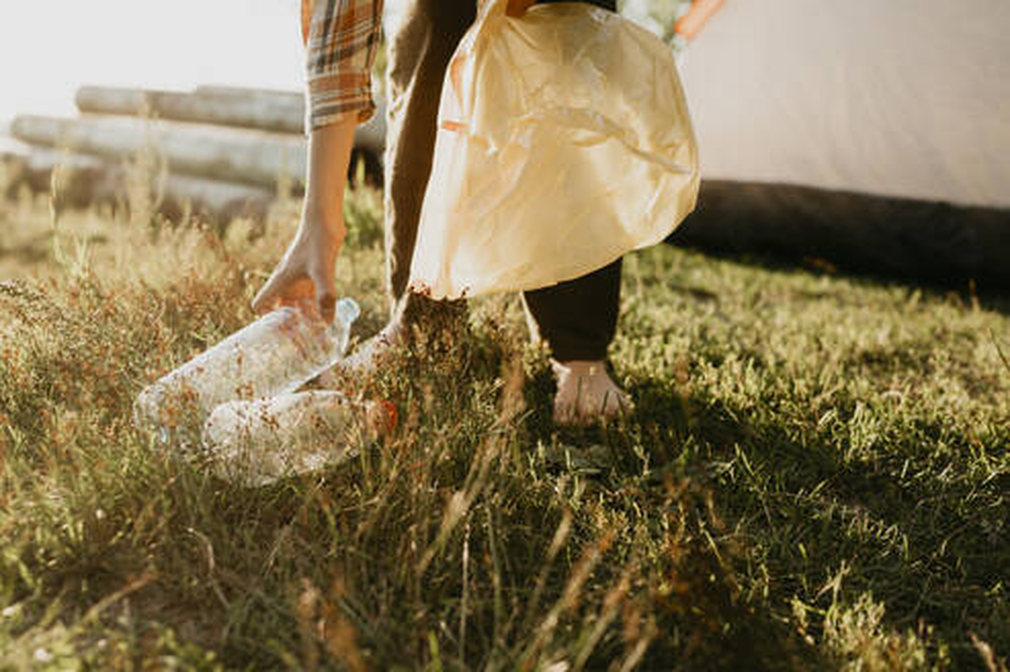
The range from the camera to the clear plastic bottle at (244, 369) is 1.14 m.
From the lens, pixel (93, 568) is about 0.80 m away.
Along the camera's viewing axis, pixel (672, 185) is 1.01 m out.
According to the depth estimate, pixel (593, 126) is 0.95 m from the camera.
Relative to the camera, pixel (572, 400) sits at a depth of 1.12 m.
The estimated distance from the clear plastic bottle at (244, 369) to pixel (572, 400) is 0.41 m.
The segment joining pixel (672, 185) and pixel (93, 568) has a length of 0.70 m.
